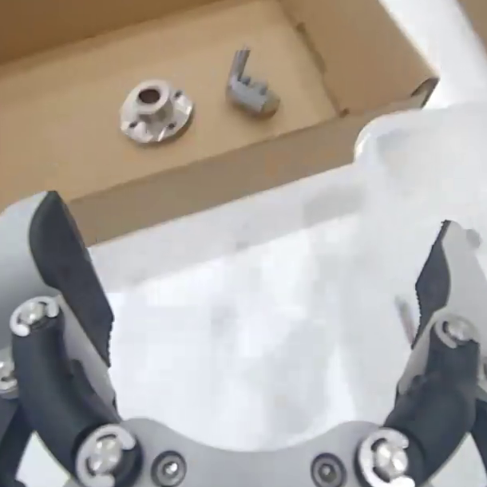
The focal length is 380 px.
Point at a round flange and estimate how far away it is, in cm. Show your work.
Position in the image: (156, 111)
Edge pixels: (137, 142), (173, 87)
Apparent size = √((173 − 137)² + (142 − 87)²) = 66 px
Real size ≈ 4.8 cm
Depth = focal length × real size / apparent size = 380 × 4.8 / 66 = 27.6 cm
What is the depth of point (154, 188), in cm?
21.8
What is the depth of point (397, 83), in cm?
22.8
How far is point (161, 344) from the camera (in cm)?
22.6
